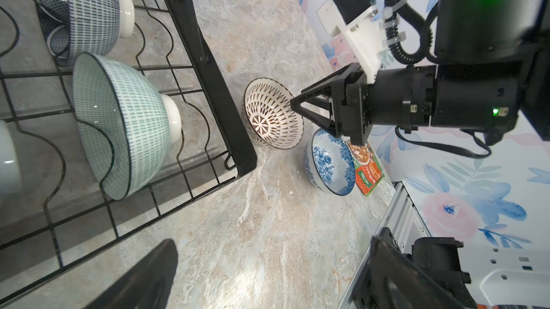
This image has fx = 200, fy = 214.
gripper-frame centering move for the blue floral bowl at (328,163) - 10.8 centimeters right, 15.0 centimeters down
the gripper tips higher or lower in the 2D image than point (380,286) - higher
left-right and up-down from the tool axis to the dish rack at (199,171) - 9.7 centimeters left, 7.4 centimeters down
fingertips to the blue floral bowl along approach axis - 27.6 centimeters
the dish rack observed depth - 26.3 centimeters
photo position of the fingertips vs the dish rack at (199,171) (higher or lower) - lower
